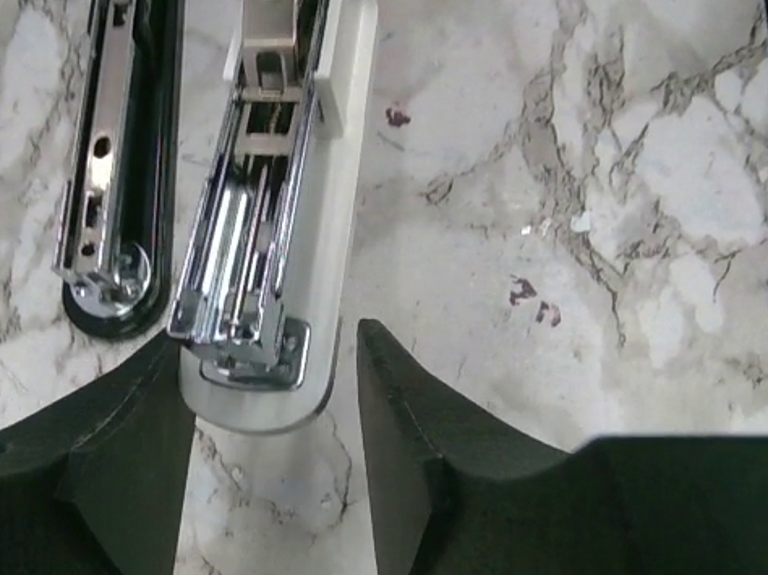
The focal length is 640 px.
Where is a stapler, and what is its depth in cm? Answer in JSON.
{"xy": [112, 261], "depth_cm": 20.4}
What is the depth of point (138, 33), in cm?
23.3
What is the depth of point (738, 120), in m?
0.23
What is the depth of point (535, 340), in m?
0.21
